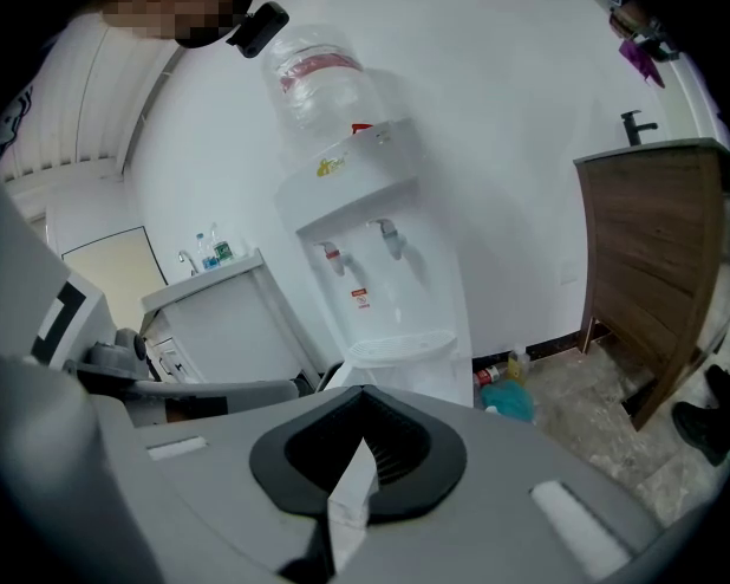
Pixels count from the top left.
Estimate how far the spot at (487, 330) lies from the dispenser seen at (376, 261) in the physical scene.

510 millimetres

